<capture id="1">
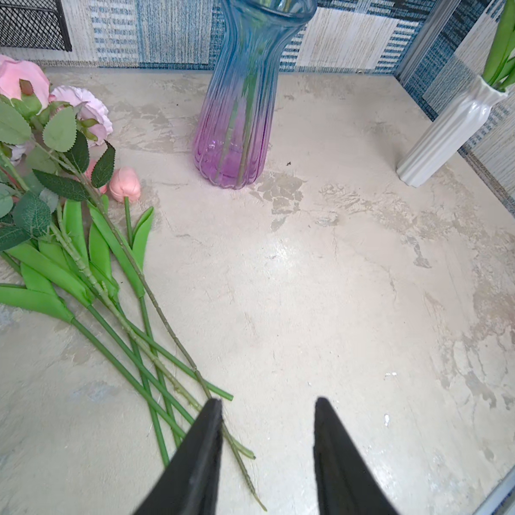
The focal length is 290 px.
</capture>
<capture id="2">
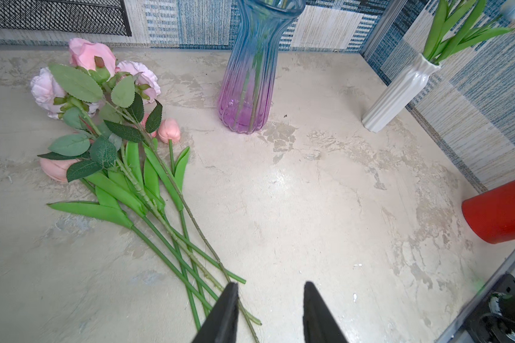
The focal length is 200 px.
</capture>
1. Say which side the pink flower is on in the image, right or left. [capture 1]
left
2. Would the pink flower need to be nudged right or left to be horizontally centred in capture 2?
right
